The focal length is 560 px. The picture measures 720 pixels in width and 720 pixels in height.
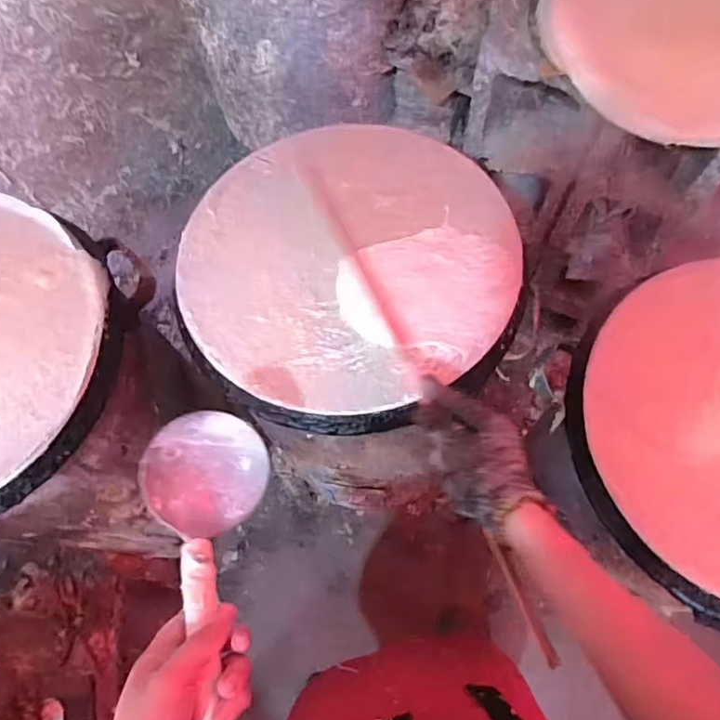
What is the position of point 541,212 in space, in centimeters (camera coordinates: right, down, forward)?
(34.1, -27.3, 106.1)

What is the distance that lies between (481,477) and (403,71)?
2.555 ft

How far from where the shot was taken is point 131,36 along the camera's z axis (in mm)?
1096

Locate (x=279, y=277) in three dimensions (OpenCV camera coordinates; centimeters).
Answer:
(-8.6, -8.6, 61.7)

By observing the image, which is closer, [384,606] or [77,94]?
[77,94]

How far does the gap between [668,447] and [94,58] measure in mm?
1132

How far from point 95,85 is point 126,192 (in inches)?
9.38

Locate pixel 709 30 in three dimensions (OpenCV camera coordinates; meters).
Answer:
(0.456, -0.426, 0.748)

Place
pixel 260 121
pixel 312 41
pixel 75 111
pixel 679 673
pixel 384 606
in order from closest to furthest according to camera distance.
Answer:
pixel 679 673
pixel 312 41
pixel 260 121
pixel 75 111
pixel 384 606

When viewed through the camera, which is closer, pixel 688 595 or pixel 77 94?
pixel 688 595

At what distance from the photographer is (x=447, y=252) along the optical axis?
61.6 cm

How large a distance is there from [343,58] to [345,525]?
919mm

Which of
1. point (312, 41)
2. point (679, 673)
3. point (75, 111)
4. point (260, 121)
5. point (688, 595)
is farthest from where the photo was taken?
point (75, 111)

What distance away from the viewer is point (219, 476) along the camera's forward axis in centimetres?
46.1

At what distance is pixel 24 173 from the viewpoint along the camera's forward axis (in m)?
1.130

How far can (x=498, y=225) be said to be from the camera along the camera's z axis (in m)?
0.630

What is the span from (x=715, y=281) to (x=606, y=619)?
1.408 ft

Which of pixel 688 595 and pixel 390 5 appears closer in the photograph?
pixel 688 595

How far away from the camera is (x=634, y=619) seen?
13.56 inches

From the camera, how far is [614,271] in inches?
40.65

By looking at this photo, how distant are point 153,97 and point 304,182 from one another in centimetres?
72.3

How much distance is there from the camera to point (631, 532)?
0.506 meters

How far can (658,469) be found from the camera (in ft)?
1.723
